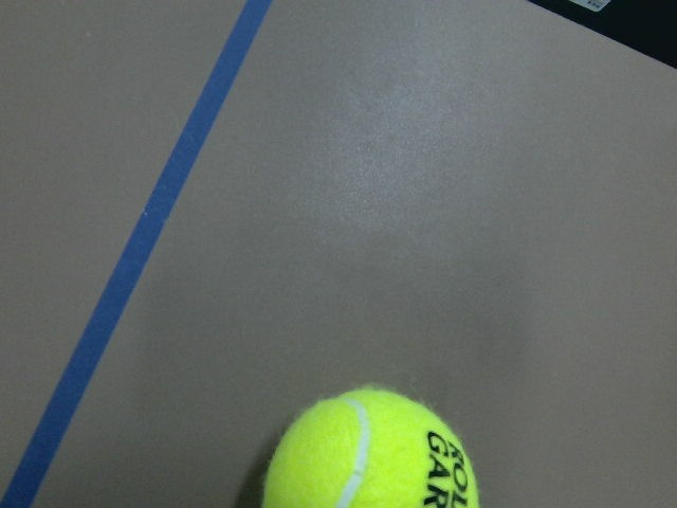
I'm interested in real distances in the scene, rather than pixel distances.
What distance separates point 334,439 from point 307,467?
0.011 meters

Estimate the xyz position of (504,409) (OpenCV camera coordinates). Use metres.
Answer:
(0.070, 0.066, 0.206)

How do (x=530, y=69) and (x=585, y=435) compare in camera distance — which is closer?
(x=585, y=435)

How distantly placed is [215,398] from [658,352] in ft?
0.648

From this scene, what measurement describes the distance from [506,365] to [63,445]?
17.7cm

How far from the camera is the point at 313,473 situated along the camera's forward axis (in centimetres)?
14.3

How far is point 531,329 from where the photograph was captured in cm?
21.4

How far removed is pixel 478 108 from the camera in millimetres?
227

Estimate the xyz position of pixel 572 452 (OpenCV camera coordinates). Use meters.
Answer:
(0.100, 0.086, 0.208)

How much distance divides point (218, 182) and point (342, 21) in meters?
0.094

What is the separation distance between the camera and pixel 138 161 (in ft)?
0.652

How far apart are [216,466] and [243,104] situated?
147mm

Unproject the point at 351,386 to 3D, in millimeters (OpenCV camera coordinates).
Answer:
(5, 55, 198)

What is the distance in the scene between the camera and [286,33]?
0.217m

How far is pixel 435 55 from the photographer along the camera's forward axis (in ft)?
0.746

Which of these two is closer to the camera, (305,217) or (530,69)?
(305,217)

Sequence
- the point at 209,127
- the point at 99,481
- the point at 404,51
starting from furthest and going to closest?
the point at 404,51 > the point at 209,127 > the point at 99,481

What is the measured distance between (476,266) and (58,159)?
0.179 meters

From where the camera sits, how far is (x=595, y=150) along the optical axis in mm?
233

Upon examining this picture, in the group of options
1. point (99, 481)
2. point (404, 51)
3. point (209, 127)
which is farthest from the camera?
point (404, 51)

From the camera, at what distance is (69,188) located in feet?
0.633

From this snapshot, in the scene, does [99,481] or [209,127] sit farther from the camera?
[209,127]

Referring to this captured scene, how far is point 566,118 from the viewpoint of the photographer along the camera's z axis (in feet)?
0.766
